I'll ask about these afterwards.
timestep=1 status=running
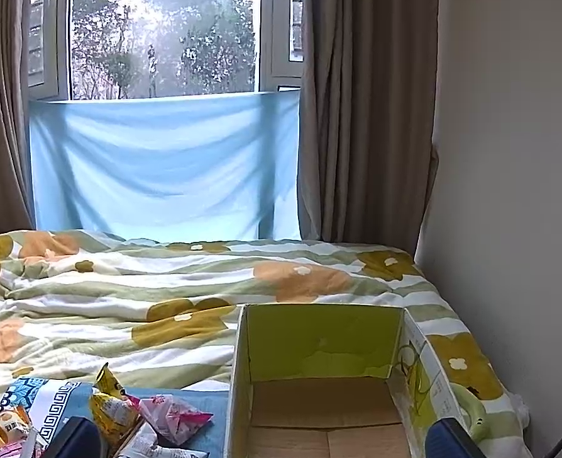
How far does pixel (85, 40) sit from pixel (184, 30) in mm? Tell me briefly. Looks like 406 mm.
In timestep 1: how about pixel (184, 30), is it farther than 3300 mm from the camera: No.
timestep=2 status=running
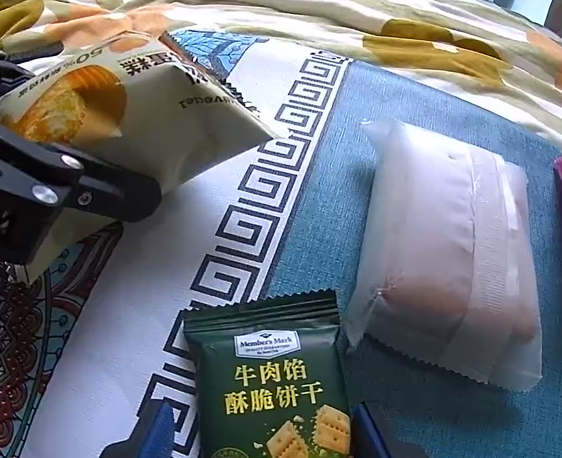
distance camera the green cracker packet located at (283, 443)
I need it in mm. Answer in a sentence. The green cracker packet located at (283, 443) sits about 102 mm away.
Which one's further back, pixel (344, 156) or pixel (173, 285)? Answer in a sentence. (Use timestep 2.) Pixel (344, 156), it's more distant.
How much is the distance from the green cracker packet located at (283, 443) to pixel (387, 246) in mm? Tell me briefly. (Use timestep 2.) Roughly 68 mm in a straight line.
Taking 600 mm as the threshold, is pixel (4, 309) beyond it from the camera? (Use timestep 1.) Yes.
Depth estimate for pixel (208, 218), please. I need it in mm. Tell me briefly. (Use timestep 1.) Estimated at 1645 mm.
